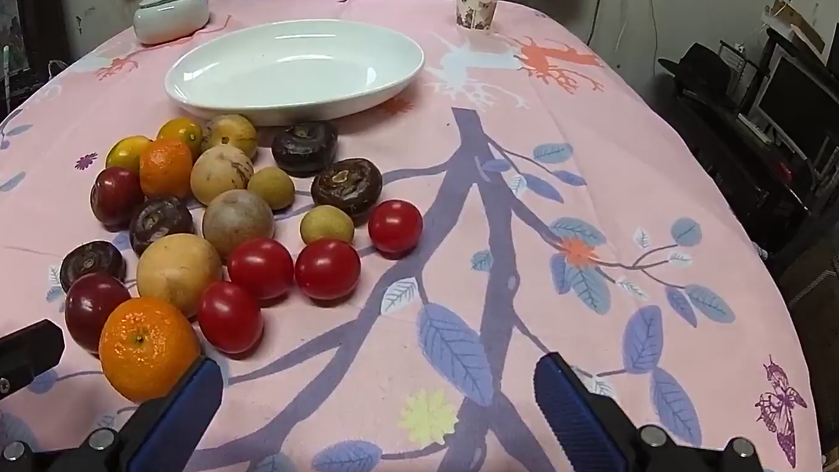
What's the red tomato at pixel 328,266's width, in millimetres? About 30 millimetres across.
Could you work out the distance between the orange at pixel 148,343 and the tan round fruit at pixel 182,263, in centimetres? Around 4.6 centimetres, point to point.
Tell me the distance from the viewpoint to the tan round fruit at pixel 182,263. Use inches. That's 6.2 inches.
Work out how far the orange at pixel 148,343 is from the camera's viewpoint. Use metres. I'd estimate 0.123 metres.
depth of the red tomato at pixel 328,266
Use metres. Roughly 0.171 metres.
